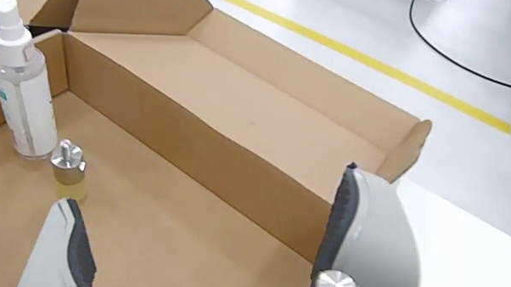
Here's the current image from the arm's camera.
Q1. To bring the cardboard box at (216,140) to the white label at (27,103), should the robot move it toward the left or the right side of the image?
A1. Left.

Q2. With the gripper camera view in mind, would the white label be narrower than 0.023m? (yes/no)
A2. No.

